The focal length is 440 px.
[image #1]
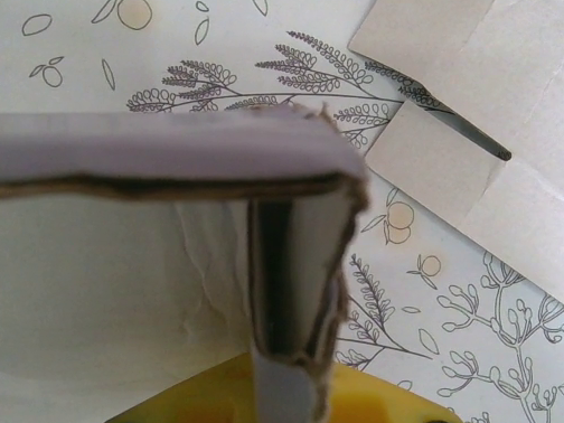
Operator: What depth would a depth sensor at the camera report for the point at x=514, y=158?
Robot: around 129 mm
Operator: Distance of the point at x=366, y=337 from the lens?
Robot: around 142 mm
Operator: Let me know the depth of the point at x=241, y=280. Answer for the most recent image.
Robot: around 126 mm
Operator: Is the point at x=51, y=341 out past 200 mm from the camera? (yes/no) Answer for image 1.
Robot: no
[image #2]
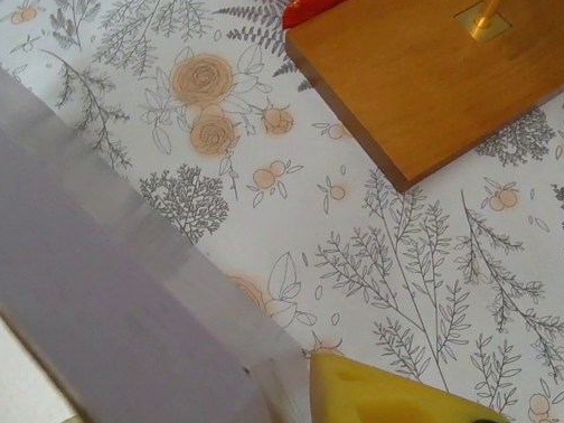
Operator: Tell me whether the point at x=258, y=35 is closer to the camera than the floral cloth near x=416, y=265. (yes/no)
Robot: no
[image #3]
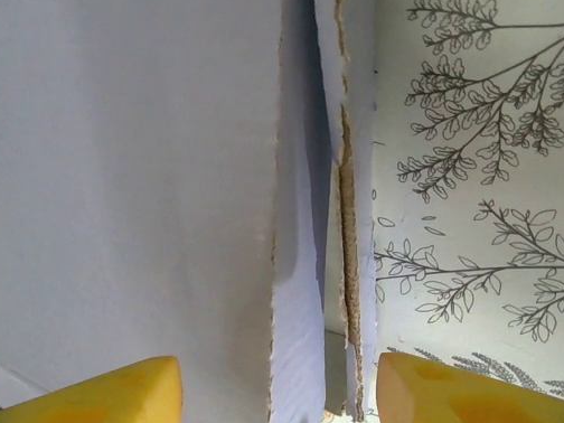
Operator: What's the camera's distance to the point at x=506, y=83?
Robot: around 99 mm
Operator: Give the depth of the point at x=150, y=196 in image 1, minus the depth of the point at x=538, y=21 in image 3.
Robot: 21 mm
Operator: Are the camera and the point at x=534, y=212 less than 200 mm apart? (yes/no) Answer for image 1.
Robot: yes
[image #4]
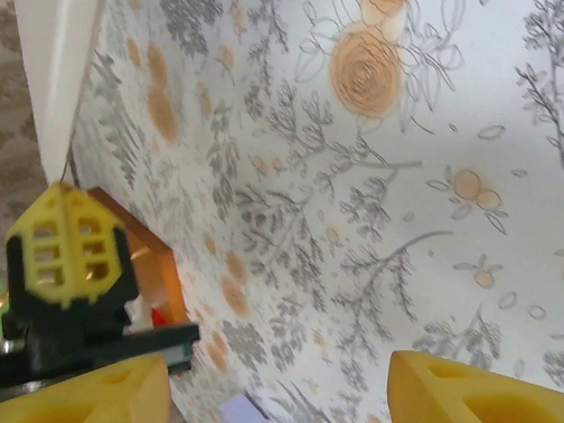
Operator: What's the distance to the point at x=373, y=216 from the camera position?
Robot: around 223 mm
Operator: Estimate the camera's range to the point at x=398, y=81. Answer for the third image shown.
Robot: around 110 mm
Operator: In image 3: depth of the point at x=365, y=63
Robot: around 105 mm
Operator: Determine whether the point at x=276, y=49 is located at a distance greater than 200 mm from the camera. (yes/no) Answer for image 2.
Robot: yes
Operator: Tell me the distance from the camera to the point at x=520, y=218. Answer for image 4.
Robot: around 164 mm
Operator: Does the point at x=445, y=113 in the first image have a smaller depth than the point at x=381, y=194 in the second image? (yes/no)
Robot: yes
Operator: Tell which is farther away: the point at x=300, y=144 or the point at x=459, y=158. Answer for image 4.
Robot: the point at x=300, y=144
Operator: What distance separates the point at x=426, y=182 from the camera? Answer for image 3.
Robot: around 120 mm
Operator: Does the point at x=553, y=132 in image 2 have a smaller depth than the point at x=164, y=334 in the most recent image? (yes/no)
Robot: no
